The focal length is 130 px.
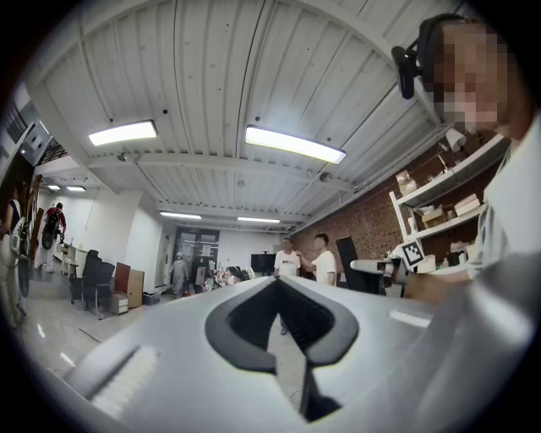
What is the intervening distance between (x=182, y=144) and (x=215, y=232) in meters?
3.30

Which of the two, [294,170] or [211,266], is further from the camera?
[211,266]

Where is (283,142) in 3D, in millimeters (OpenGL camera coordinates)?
(118, 761, -1243)

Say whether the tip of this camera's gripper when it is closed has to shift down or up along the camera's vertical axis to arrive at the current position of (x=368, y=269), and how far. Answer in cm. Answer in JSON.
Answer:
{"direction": "down", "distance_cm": 6.6}

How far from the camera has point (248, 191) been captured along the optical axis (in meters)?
2.90

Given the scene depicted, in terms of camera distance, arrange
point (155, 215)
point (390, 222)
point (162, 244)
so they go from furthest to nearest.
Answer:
point (162, 244)
point (155, 215)
point (390, 222)

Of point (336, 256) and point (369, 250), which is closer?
point (369, 250)

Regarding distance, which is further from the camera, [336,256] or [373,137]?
[336,256]

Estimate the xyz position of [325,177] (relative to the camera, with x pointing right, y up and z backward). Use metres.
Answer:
(0.796, 0.555, -1.782)

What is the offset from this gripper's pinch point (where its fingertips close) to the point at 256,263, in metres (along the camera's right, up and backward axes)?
(-0.564, -1.670, -4.164)

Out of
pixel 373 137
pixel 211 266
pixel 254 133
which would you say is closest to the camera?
pixel 254 133

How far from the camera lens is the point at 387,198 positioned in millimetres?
1775

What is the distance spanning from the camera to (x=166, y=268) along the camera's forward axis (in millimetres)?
3691

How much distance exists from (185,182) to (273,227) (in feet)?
10.19

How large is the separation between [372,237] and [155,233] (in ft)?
18.26

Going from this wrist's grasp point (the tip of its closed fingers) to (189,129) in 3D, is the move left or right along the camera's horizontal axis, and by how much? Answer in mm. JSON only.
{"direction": "left", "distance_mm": 1116}

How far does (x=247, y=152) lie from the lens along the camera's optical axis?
184.2cm

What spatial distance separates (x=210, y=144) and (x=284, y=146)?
3.716 feet

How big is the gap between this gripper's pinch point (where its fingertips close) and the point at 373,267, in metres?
0.24

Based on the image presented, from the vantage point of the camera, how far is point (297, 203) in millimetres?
3486

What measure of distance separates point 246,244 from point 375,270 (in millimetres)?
4327

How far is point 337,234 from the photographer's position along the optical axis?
114.54 inches

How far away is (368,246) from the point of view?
2048mm

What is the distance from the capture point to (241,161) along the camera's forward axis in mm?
1910

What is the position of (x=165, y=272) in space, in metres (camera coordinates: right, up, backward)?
(-3.920, -2.144, -3.610)

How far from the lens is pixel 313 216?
4.21 meters

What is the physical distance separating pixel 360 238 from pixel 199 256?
468.9 cm
